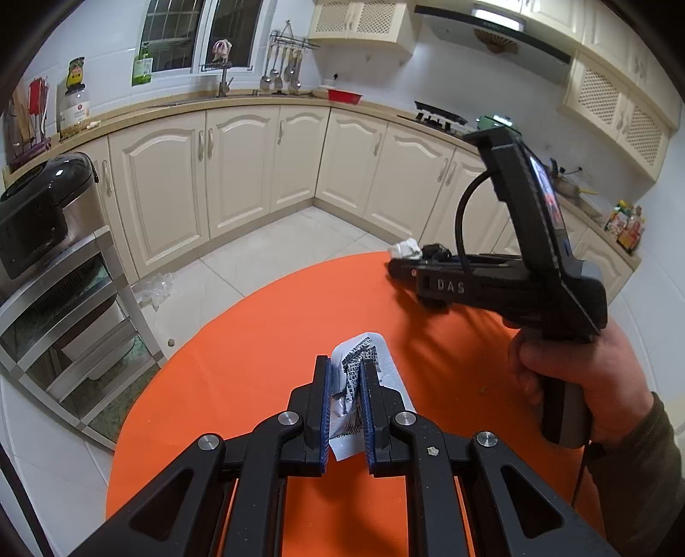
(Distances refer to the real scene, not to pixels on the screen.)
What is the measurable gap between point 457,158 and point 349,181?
0.664 metres

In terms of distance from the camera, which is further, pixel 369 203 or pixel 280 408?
pixel 369 203

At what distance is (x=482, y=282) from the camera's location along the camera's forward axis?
0.143 m

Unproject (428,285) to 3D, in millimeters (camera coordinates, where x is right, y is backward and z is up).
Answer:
(57, -174, 12)

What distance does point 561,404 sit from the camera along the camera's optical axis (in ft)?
0.446

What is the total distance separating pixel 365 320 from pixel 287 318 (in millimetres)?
59

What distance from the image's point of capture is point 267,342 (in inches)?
7.16

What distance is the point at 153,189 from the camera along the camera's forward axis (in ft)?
2.548

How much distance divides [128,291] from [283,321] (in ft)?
1.302

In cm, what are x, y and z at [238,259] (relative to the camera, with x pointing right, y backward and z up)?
(-51.2, -124.8, 21.1)

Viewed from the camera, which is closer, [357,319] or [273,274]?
[357,319]

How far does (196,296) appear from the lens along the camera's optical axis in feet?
3.407

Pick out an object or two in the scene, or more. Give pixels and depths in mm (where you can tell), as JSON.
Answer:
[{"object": "wrapper", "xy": [349, 396], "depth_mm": 123}, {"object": "orange table", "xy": [256, 342], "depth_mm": 181}, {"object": "black cooker", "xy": [39, 205]}, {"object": "cabinets", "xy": [240, 166], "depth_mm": 1085}, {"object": "metal rack", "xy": [64, 309]}]

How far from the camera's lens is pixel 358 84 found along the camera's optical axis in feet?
5.075

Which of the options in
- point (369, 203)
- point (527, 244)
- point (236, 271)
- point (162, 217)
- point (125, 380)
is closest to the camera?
point (527, 244)

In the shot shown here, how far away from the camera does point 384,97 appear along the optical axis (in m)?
1.523

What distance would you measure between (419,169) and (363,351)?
139.0 centimetres

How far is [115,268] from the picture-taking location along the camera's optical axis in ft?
1.109
